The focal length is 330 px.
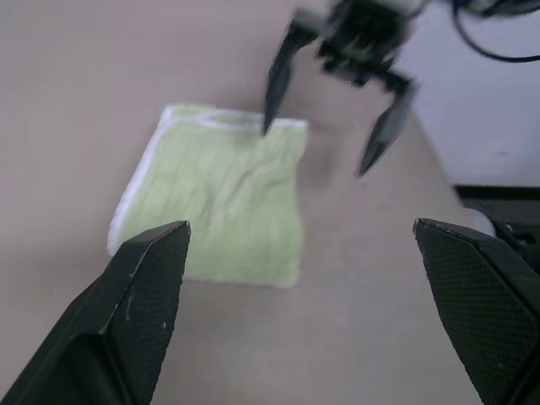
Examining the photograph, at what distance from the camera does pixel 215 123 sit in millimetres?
329

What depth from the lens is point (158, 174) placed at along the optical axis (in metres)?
0.284

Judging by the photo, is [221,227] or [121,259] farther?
[221,227]

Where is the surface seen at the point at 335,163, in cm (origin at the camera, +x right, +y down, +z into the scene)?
(6.0, -3.7, 30.6)

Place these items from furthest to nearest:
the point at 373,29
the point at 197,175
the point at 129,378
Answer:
the point at 197,175 → the point at 373,29 → the point at 129,378

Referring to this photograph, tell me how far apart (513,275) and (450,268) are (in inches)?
0.73

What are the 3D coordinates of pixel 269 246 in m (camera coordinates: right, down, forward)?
(0.000, 0.032, 0.248)

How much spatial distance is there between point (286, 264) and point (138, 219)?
117 millimetres

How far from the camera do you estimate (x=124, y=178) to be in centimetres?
28.0

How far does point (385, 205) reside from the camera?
28.2cm

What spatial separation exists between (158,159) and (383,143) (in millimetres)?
188

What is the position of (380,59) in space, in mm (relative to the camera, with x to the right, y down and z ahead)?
(75, -99, 226)

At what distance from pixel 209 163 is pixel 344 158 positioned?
124mm

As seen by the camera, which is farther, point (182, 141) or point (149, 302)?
point (182, 141)

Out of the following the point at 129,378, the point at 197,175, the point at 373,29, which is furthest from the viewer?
the point at 197,175

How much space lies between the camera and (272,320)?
214 millimetres

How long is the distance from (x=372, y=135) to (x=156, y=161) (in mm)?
181

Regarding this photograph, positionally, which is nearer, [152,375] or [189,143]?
[152,375]

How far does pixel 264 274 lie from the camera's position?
0.234 m

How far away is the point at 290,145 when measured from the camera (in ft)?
1.037

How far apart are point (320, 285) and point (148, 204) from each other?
0.147 meters

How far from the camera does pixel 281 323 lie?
21.3cm

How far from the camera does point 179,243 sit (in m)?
0.095
